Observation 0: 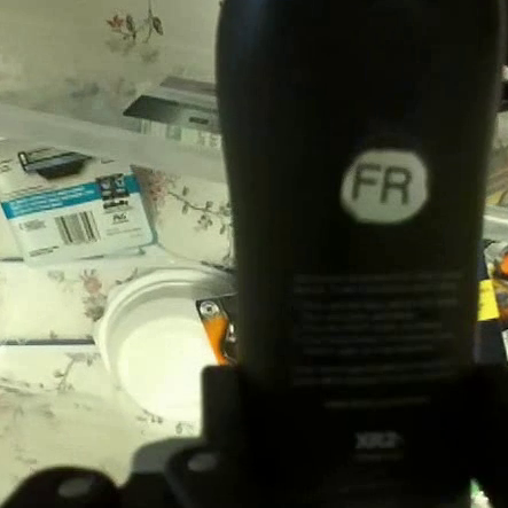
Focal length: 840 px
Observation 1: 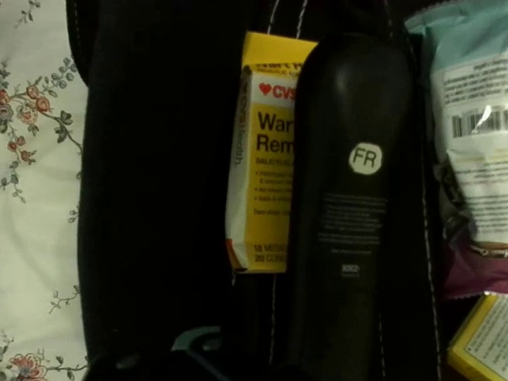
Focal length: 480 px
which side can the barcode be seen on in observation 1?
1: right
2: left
1
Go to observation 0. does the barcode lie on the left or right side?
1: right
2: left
2
